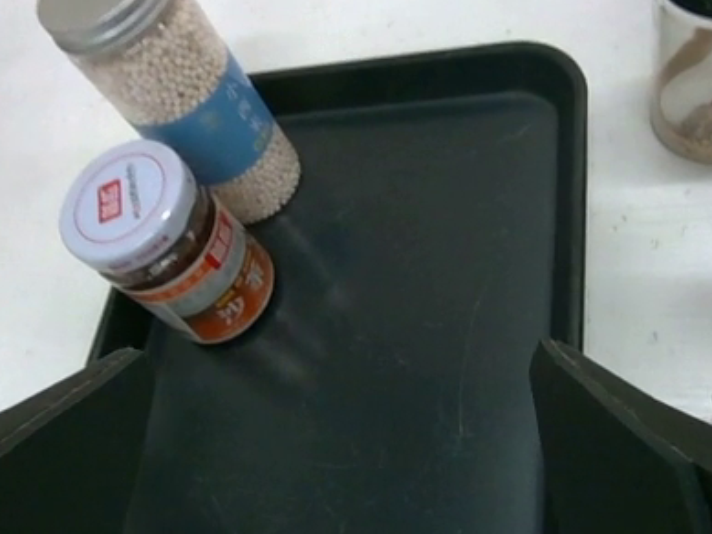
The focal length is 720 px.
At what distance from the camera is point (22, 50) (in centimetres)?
56.8

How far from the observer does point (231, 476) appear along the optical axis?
33.4cm

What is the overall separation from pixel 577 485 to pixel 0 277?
42.4 cm

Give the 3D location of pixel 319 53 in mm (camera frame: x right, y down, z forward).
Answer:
(-23, -133, 448)

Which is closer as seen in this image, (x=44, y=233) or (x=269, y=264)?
(x=269, y=264)

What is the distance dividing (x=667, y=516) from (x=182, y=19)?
0.28 meters

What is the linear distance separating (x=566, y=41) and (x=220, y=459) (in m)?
0.28

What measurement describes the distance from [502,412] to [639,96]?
175mm

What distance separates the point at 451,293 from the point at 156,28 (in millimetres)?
173

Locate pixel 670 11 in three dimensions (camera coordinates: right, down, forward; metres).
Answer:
(0.120, -0.098, 0.272)

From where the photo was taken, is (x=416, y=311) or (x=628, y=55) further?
(x=628, y=55)

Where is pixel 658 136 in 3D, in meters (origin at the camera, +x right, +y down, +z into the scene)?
(0.144, -0.062, 0.340)

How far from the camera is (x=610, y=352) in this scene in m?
0.30

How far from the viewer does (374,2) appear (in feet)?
1.49

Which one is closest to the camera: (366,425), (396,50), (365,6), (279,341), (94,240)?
(94,240)

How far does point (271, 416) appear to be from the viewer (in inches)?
13.47

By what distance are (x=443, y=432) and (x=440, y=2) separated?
26.3 centimetres

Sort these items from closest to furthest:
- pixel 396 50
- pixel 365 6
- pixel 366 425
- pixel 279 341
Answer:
pixel 366 425
pixel 279 341
pixel 396 50
pixel 365 6

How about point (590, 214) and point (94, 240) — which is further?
point (590, 214)

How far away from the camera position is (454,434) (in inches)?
12.13

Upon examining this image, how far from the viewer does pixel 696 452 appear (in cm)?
8.5

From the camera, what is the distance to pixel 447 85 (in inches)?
15.34

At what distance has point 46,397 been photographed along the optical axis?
11.2 centimetres
